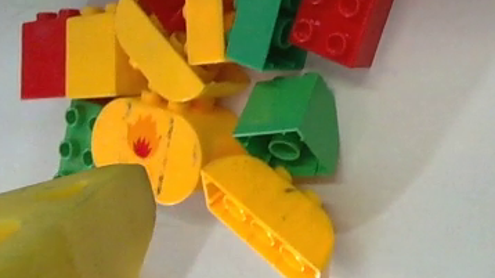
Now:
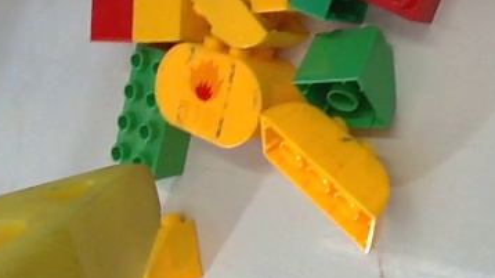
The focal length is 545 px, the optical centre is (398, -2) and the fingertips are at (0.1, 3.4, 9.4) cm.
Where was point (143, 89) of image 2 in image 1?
[79, 146]
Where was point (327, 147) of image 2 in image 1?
[269, 200]
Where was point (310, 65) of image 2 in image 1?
[250, 116]
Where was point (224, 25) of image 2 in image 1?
[161, 79]
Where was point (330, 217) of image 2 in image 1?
[277, 270]
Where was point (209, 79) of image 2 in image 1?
[147, 135]
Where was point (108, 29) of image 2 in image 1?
[40, 86]
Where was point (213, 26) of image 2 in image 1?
[150, 80]
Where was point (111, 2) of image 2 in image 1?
[42, 57]
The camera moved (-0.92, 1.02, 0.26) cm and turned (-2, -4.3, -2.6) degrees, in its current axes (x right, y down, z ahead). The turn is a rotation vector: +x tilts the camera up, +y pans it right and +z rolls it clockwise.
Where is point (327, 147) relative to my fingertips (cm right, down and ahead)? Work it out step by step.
Match in image 1: (269, 200)
Lens distortion: small
Corrected for the turn = (269, 200) rotated by (2, 4.3, 2.6) degrees = (304, 171)
Parallax in y = 171 - 147 = 24 px
Pixels from centre = 171 - (-2) = 173 px
Depth = (focal length * move down - pixels from centre * move ahead) / parallax = (545 * 1.02 - 173 * 0.26) / 24 = (555.9 - 44.98) / 24 = 510.92 / 24 = 21.3 cm
Right of the camera = (x - centre x) * depth / focal length = (327 - 398) * 21.3 / 545 = -2.8 cm
Down from the camera = (y - centre y) * depth / focal length = (147 - (-2)) * 21.3 / 545 = 5.8 cm
Offset = (right, down, depth) - fingertips = (-2.8, 5.8, 21.3) - (0.1, 3.4, 9.4) = (-2.9, 2.4, 11.9) cm
Between the fingers? no
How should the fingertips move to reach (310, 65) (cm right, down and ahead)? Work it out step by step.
Match in image 1: (250, 116)
Lens distortion: small
Corrected for the turn = (250, 116) rotated by (2, 4.3, 2.6) degrees = (289, 89)
Parallax in y = 89 - 65 = 24 px
Pixels from centre = 89 - (-2) = 91 px
Depth = (focal length * move down - pixels from centre * move ahead) / parallax = (545 * 1.02 - 91 * 0.26) / 24 = (555.9 - 23.66) / 24 = 532.24 / 24 = 22.2 cm
Right of the camera = (x - centre x) * depth / focal length = (310 - 398) * 22.2 / 545 = -3.6 cm
Down from the camera = (y - centre y) * depth / focal length = (65 - (-2)) * 22.2 / 545 = 2.7 cm
Offset = (right, down, depth) - fingertips = (-3.6, 2.7, 22.2) - (0.1, 3.4, 9.4) = (-3.7, -0.7, 12.8) cm
Between the fingers? no
